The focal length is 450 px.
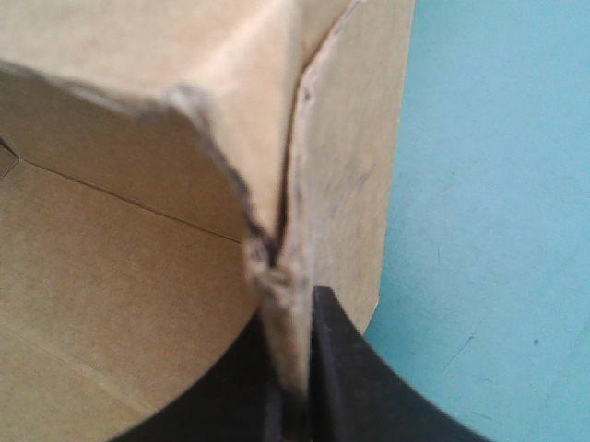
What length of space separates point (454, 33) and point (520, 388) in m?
0.24

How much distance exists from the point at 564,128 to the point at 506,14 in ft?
0.30

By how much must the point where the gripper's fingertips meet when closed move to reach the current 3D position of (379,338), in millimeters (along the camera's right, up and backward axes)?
(54, -58, -176)

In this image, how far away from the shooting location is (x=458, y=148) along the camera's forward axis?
312mm

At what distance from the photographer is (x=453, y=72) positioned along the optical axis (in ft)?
1.06

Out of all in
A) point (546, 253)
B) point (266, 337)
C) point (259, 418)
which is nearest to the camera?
point (259, 418)

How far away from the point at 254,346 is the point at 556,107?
11.77 inches

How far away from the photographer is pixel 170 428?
0.199 ft

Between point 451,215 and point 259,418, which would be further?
point 451,215

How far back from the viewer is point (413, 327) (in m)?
0.30

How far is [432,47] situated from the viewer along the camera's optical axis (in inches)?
12.97

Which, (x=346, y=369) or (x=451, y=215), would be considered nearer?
(x=346, y=369)

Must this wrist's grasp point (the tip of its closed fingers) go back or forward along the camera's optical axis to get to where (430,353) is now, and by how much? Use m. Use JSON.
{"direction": "forward", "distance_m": 0.169}

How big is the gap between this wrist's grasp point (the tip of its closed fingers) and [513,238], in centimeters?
22.3

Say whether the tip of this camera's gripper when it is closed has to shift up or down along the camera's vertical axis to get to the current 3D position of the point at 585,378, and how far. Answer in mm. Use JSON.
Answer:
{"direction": "down", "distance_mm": 75}

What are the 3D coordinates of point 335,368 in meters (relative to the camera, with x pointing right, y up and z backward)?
(0.007, -0.030, -0.080)

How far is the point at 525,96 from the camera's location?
12.27 inches

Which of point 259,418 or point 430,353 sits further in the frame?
point 430,353

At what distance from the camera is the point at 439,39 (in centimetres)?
33.0

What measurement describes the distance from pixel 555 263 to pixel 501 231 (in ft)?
0.12

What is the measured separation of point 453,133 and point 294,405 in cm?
26.2

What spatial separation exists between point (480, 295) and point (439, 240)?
0.04 metres

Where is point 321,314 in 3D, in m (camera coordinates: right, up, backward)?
(0.006, -0.025, -0.101)

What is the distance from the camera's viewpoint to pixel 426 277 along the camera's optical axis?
0.984ft

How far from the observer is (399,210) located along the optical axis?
0.31 metres

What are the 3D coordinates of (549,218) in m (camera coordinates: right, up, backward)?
(0.163, -0.012, -0.294)

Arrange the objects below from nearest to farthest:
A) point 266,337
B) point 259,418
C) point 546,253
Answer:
point 259,418, point 266,337, point 546,253
